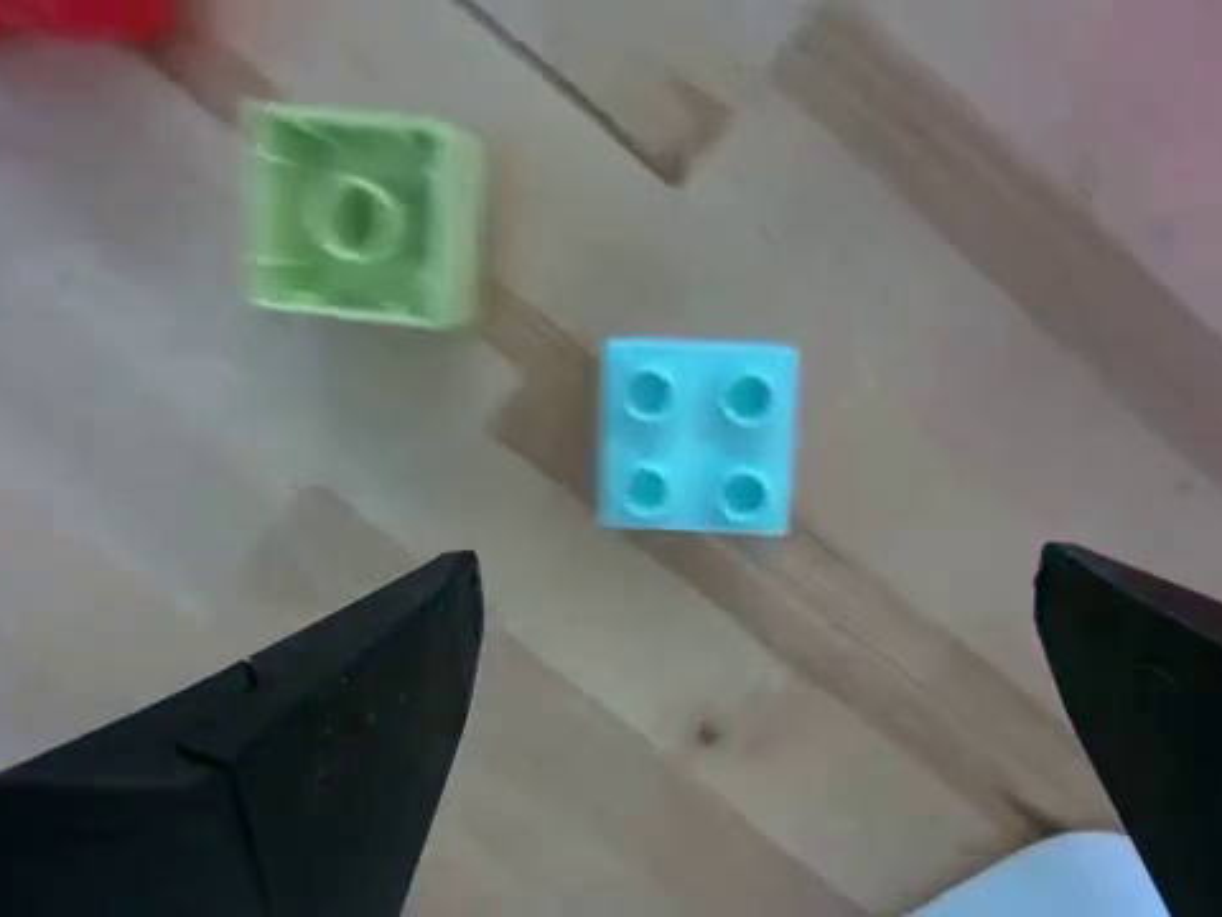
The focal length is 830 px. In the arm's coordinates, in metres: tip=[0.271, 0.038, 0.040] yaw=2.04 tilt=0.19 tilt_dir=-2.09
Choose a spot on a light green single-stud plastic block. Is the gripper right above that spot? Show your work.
Light green single-stud plastic block: at (360, 215)
Going straight down, the gripper lands at: (784, 526)
Error right in the picture: about -0.070 m
Error up in the picture: about 0.050 m
Picture right, in the arm's axes = (cos(yaw), sin(yaw)) = (cos(2.04), sin(2.04)) = (-0.452, 0.892)
Picture up, in the arm's axes = (-sin(yaw), cos(yaw)) = (-0.892, -0.452)
Move = error right * picture right + error up * picture up = -0.070 * (-0.452, 0.892) + 0.050 * (-0.892, -0.452) = (-0.013, -0.085) m
Target = tip + move = (0.271, 0.038) + (-0.013, -0.085) = (0.258, -0.047) m
Length of the move = sqrt((-0.013)^2 + (-0.085)^2) = 0.086 m
Lined up (within 0.02 m)? 0.086 >= 0.02, so no
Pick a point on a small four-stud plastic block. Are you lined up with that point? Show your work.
Small four-stud plastic block: at (693, 436)
Going straight down, the gripper lands at: (784, 526)
Error right in the picture: about -0.016 m
Error up in the picture: about 0.015 m
Picture right, in the arm's axes = (cos(yaw), sin(yaw)) = (cos(2.04), sin(2.04)) = (-0.452, 0.892)
Picture up, in the arm's axes = (-sin(yaw), cos(yaw)) = (-0.892, -0.452)
Move = error right * picture right + error up * picture up = -0.016 * (-0.452, 0.892) + 0.015 * (-0.892, -0.452) = (-0.006, -0.021) m
Target = tip + move = (0.271, 0.038) + (-0.006, -0.021) = (0.265, 0.017) m
Length of the move = sqrt((-0.006)^2 + (-0.021)^2) = 0.022 m
Lined up (within 0.02 m)? 0.022 >= 0.02, so no
